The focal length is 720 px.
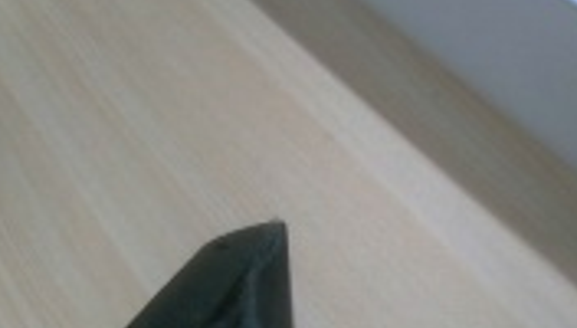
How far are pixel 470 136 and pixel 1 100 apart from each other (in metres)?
0.19

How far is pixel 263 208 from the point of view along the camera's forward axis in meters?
0.25

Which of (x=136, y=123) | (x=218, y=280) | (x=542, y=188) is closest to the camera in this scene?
(x=218, y=280)

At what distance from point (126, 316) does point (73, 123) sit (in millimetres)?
91

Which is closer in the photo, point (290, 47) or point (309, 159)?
point (309, 159)

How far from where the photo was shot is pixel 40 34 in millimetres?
334

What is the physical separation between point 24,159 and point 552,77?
0.20 metres

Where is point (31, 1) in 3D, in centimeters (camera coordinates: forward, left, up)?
(35.0, 10.8, 7.0)

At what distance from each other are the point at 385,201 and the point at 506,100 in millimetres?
53

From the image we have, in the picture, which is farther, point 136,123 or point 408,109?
point 136,123

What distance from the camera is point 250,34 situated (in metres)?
0.30

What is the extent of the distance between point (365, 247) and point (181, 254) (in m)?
0.06

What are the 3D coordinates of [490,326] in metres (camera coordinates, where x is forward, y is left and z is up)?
(0.202, -0.059, -0.048)

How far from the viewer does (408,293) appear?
0.21m

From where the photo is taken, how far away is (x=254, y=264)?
0.09 m

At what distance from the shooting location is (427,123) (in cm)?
25.3

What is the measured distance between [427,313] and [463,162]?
0.06 m

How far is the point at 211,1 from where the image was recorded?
323 mm

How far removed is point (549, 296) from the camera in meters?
0.20

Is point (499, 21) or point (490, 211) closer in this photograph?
point (499, 21)

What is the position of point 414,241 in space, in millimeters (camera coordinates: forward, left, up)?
(226, -41, -25)

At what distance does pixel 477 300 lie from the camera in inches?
8.17

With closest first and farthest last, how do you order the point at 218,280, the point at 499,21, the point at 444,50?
the point at 218,280, the point at 499,21, the point at 444,50
